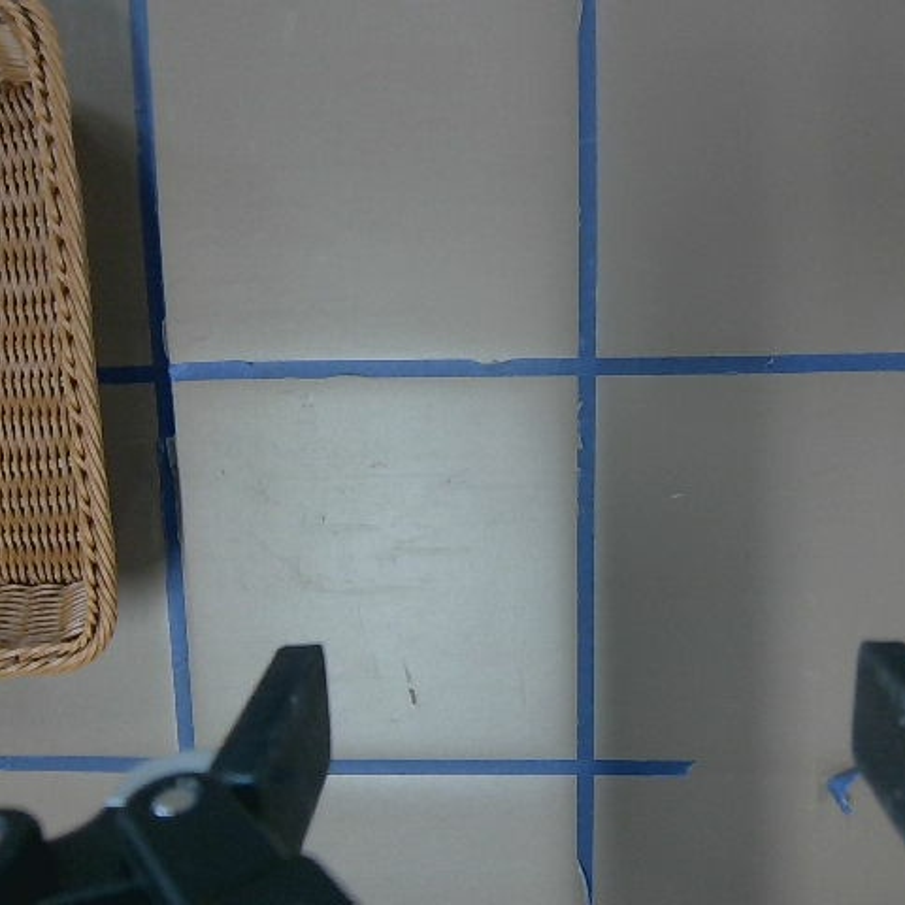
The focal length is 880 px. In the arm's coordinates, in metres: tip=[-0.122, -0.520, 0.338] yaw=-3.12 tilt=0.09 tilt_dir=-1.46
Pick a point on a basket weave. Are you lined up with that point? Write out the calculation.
Basket weave: at (10, 538)
Spot straight below the gripper: (566, 447)
Error right in the picture ≈ -0.308 m
Error up in the picture ≈ -0.044 m
Picture right, in the arm's axes = (cos(yaw), sin(yaw)) = (cos(-3.12), sin(-3.12)) = (-1.000, -0.022)
Picture up, in the arm's axes = (-sin(yaw), cos(yaw)) = (0.022, -1.000)
Move = error right × picture right + error up × picture up = -0.308 × (-1.000, -0.022) + (-0.044) × (0.022, -1.000) = (0.307, 0.051) m
Target = tip + move = (-0.122, -0.520) + (0.307, 0.051) = (0.185, -0.469) m
Length of the move = √(0.307² + 0.051²) = 0.311 m
Lined up (within 0.02 m)? 0.311 ≥ 0.02, so no
